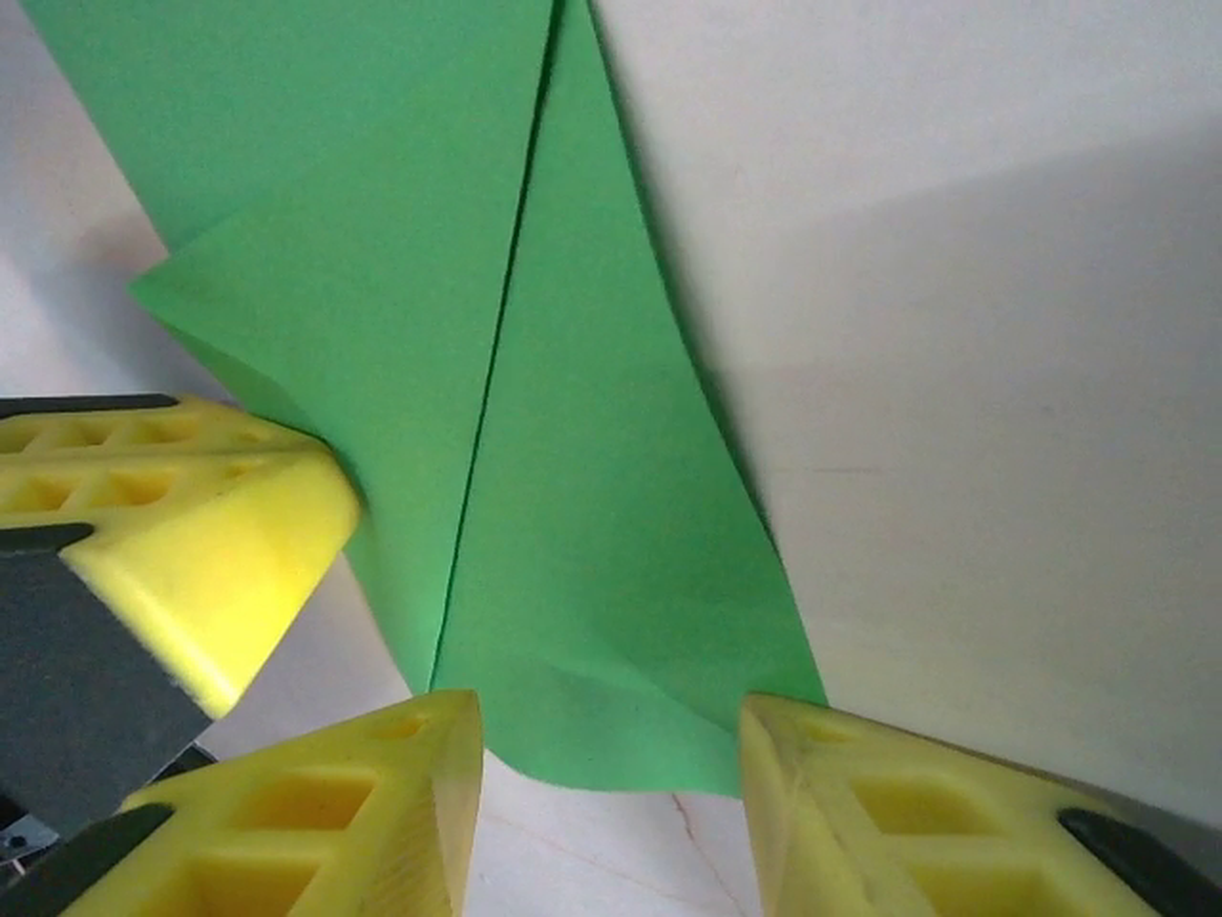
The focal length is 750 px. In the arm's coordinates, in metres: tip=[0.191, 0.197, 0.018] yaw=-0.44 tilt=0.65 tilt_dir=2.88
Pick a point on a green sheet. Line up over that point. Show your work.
Green sheet: pixel (434, 297)
Where the gripper would land: (658, 681)
Gap right in the picture ~ -0.035 m
Gap up in the picture ~ 0.046 m
Picture right, in the arm's axes = (cos(yaw), sin(yaw)) = (cos(-0.44), sin(-0.44)) = (0.905, -0.426)
Picture up, in the arm's axes = (-sin(yaw), cos(yaw)) = (0.426, 0.905)
Move = gap right * picture right + gap up * picture up = -0.035 * (0.905, -0.426) + 0.046 * (0.426, 0.905) = (-0.012, 0.057) m
Target = tip + move = (0.191, 0.197) + (-0.012, 0.057) = (0.179, 0.254) m
Distance to move = sqrt((-0.012)**2 + 0.057**2) = 0.058 m
Lined up to begin with (within 0.02 m)? 0.058 >= 0.02, so no
